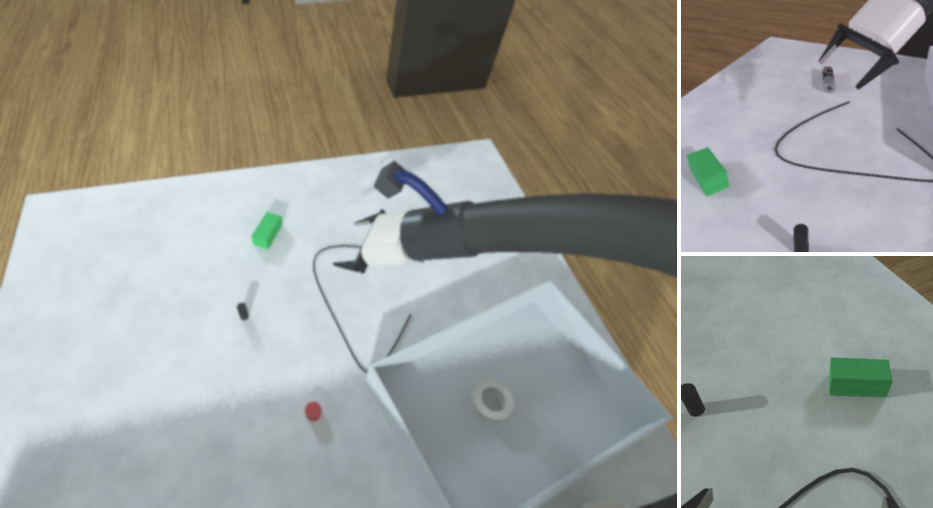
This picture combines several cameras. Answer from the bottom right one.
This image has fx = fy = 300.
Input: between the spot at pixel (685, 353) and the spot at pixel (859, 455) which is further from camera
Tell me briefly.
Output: The more distant is the spot at pixel (685, 353).
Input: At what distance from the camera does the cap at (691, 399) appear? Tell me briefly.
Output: 10.5 inches.
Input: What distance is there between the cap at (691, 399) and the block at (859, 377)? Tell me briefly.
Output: Close to 5.9 inches.
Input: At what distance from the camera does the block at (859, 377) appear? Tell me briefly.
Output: That's 11.2 inches.
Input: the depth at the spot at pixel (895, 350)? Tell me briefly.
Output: 13.6 inches from the camera.
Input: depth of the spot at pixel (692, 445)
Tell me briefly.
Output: Depth: 10.6 inches.
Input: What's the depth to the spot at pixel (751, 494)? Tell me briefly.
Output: Close to 9.5 inches.
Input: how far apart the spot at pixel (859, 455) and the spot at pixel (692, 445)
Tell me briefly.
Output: Straight line: 5.7 inches.
